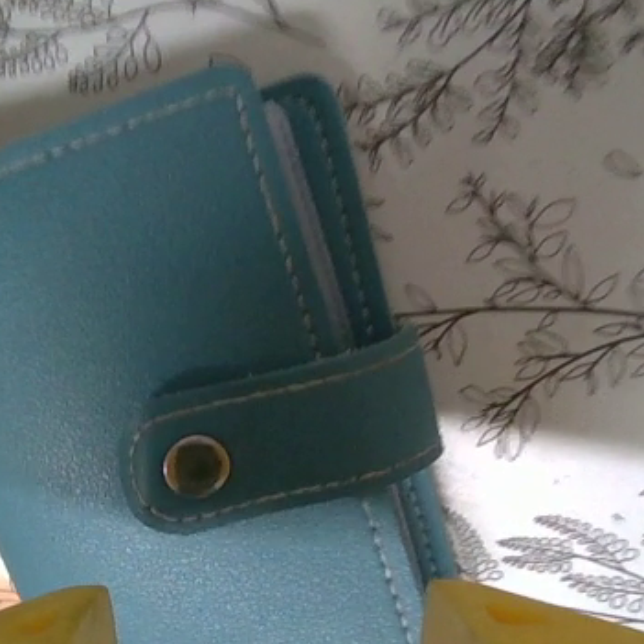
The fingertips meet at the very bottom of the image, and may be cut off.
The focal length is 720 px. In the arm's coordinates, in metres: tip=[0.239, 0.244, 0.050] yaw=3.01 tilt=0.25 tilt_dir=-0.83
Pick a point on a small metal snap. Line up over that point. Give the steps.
Small metal snap: pixel (195, 466)
Going straight down, the gripper lands at: (291, 537)
Offset right in the image: about -0.013 m
Offset up in the image: about 0.014 m
Image right, in the arm's axes = (cos(yaw), sin(yaw)) = (cos(3.01), sin(3.01)) = (-0.991, 0.131)
Image up, in the arm's axes = (-sin(yaw), cos(yaw)) = (-0.131, -0.991)
Move = offset right * image right + offset up * image up = -0.013 * (-0.991, 0.131) + 0.014 * (-0.131, -0.991) = (0.011, -0.016) m
New position = tip + move = (0.239, 0.244) + (0.011, -0.016) = (0.250, 0.228) m
Length of the move = sqrt(0.011^2 + (-0.016)^2) = 0.019 m
Lined up before moving (within 0.02 m)? 0.019 < 0.02, so yes
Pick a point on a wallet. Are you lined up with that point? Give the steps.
Wallet: pixel (178, 388)
Going straight down, the gripper lands at: (291, 537)
Offset right in the image: about -0.017 m
Offset up in the image: about 0.024 m
Image right, in the arm's axes = (cos(yaw), sin(yaw)) = (cos(3.01), sin(3.01)) = (-0.991, 0.131)
Image up, in the arm's axes = (-sin(yaw), cos(yaw)) = (-0.131, -0.991)
Move = offset right * image right + offset up * image up = -0.017 * (-0.991, 0.131) + 0.024 * (-0.131, -0.991) = (0.014, -0.026) m
New position = tip + move = (0.239, 0.244) + (0.014, -0.026) = (0.253, 0.218) m
Length of the move = sqrt(0.014^2 + (-0.026)^2) = 0.030 m
Lined up (within 0.02 m)? 0.030 >= 0.02, so no
